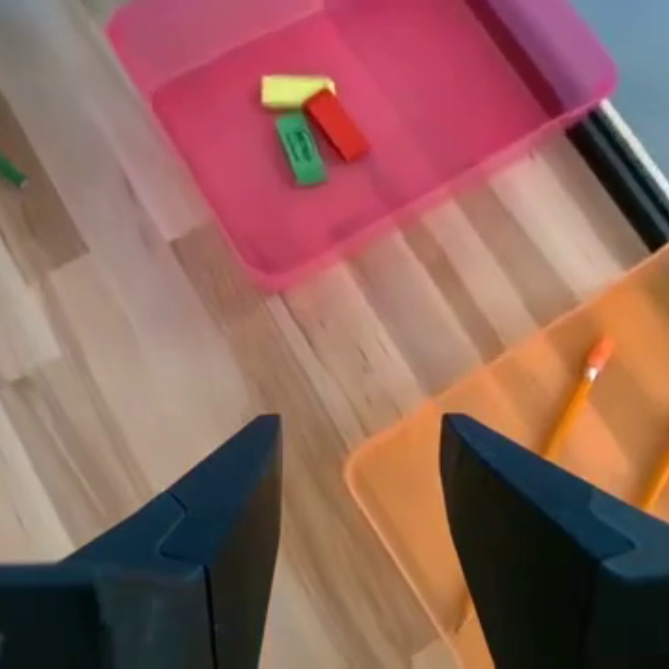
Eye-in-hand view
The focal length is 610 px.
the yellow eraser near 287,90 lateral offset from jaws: 2.9 cm to the left.
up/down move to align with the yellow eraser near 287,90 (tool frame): 6.9 cm up.
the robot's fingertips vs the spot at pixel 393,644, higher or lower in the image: Higher.
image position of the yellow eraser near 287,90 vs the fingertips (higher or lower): Higher.
